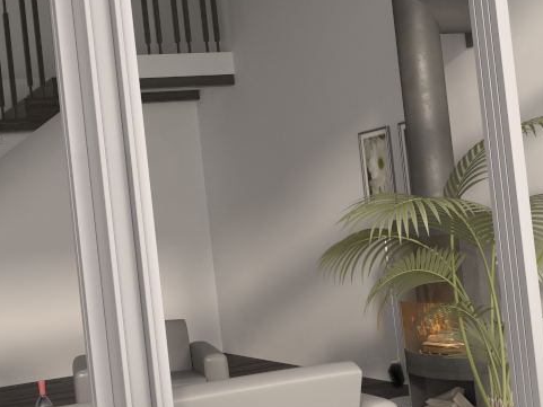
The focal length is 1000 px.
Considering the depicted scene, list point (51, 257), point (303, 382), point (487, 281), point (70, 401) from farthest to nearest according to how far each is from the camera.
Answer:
1. point (51, 257)
2. point (70, 401)
3. point (487, 281)
4. point (303, 382)

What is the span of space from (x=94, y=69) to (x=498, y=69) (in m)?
1.61

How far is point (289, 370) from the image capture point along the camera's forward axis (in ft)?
13.0

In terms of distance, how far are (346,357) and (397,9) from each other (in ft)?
10.7

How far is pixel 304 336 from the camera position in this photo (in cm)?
893

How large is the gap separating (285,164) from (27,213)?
2.67m

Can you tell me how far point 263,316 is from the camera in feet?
31.5

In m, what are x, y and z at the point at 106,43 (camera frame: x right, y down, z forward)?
(-0.52, -0.51, 3.14)

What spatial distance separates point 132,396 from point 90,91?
0.96 m

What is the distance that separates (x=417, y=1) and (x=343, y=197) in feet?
7.80

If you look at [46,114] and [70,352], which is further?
[70,352]

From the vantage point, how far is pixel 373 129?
767 centimetres

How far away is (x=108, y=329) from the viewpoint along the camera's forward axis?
3132 millimetres

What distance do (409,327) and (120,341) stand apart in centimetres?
373

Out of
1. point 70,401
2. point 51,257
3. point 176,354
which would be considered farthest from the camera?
point 51,257

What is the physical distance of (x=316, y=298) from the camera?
8.66 meters

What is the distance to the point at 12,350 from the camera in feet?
31.3

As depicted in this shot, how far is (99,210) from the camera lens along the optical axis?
3.11 meters

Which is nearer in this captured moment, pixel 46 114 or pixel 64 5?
pixel 64 5

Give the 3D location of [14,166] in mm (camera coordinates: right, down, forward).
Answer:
(-2534, -368, 9683)

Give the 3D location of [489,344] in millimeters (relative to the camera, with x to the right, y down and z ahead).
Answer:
(1048, 684, 4953)

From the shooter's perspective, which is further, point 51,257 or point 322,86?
point 51,257

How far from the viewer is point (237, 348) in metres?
10.2
